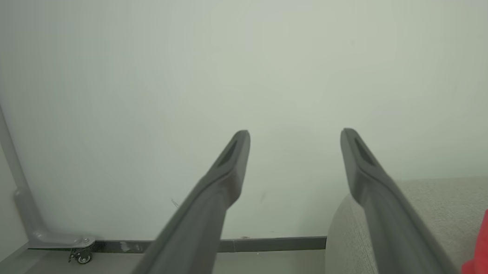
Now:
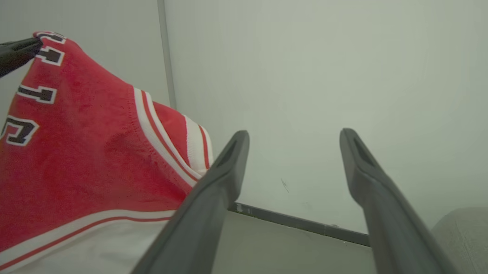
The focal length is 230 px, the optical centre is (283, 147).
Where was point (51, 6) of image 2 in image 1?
out of view
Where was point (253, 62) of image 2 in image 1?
[102, 54]
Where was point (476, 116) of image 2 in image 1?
[358, 96]
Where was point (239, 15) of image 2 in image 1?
out of view
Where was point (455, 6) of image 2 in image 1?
out of view
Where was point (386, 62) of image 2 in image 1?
[263, 45]
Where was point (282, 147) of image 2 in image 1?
[164, 159]
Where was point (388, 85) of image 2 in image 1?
[270, 70]
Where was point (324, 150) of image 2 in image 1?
[215, 154]
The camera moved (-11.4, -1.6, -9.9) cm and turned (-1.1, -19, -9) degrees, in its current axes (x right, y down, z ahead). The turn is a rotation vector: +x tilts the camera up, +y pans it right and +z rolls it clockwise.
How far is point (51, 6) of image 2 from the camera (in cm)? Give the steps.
In image 1: out of view, so can't triangulate
Depth by eye ≈ 56.2 cm
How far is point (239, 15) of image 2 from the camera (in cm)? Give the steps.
In image 1: out of view, so can't triangulate
Depth by eye ≈ 76.0 cm
